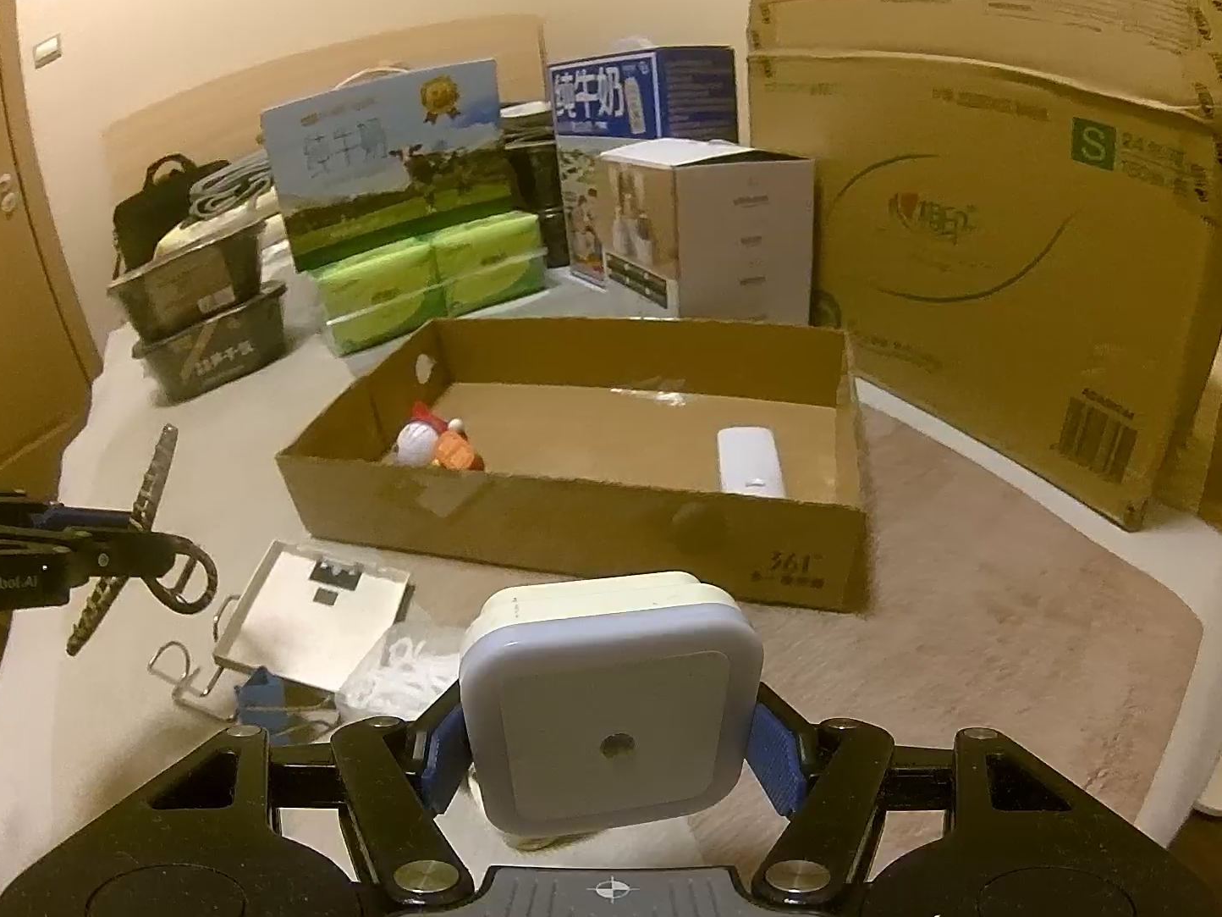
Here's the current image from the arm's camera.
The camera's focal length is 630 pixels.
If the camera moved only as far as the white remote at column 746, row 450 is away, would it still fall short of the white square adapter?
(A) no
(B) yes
A
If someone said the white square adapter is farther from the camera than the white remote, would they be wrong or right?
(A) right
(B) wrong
B
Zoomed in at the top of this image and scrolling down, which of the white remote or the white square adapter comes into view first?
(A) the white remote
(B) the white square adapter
A
